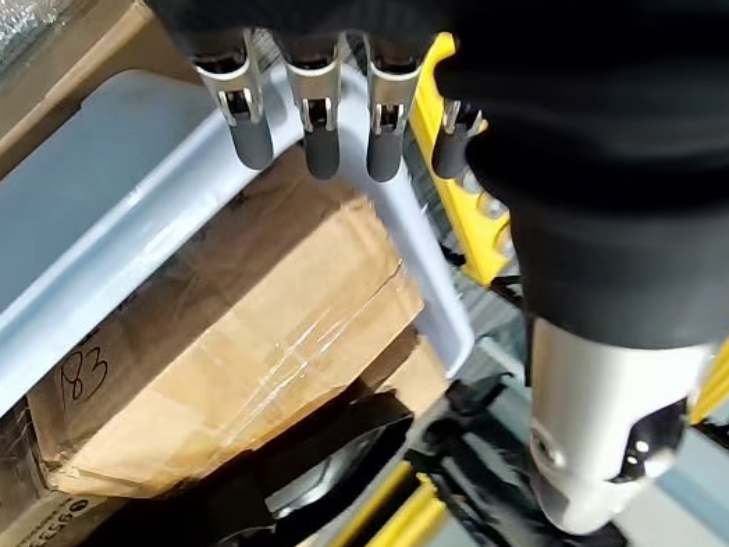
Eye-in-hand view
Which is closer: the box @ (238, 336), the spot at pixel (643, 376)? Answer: spot at pixel (643, 376)
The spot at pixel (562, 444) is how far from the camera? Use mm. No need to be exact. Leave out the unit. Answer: 105
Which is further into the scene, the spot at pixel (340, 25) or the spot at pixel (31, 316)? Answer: spot at pixel (31, 316)
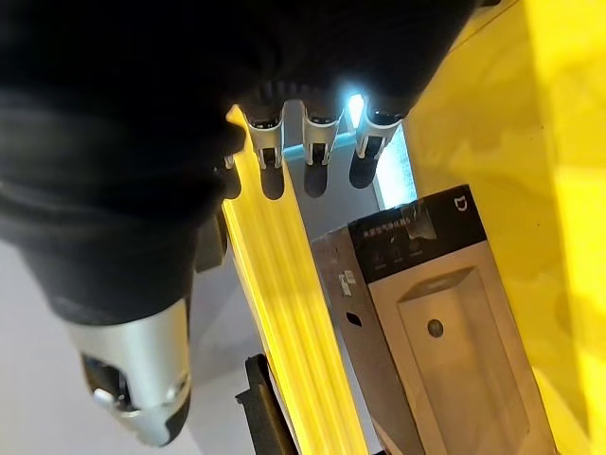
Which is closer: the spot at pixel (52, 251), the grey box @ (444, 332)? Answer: spot at pixel (52, 251)
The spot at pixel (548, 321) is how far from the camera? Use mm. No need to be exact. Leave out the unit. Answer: 430
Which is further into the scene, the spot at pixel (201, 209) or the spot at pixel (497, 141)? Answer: spot at pixel (497, 141)
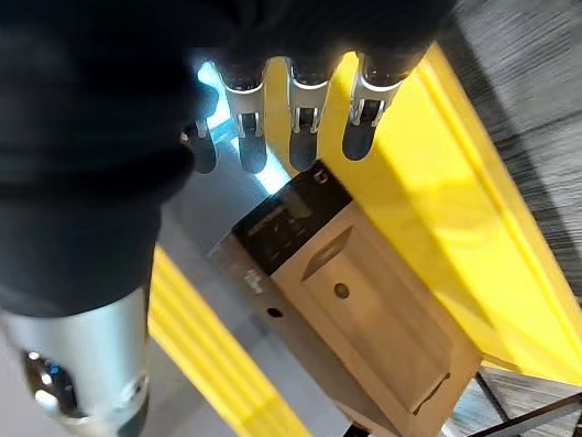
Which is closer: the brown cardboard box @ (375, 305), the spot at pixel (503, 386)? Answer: brown cardboard box @ (375, 305)
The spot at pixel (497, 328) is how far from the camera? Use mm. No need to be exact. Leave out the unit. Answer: 646
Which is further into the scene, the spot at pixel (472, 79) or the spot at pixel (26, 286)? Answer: spot at pixel (472, 79)
